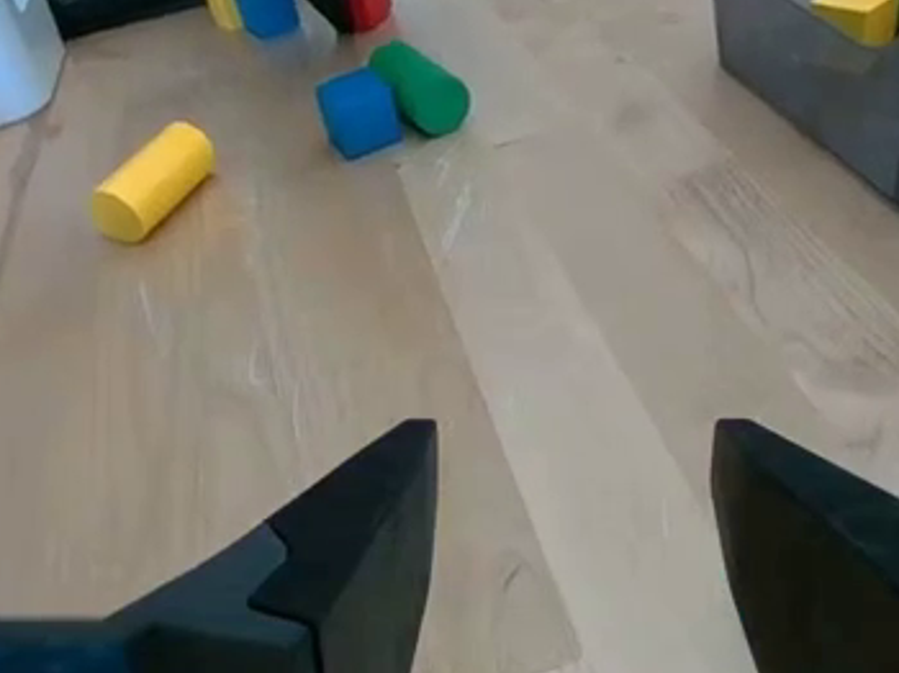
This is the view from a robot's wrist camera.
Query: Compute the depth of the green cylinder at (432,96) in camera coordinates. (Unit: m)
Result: 0.401
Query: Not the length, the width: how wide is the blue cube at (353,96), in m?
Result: 0.035
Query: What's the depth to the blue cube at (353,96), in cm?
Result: 39.7
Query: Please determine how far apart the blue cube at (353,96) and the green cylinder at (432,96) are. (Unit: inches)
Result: 1.5
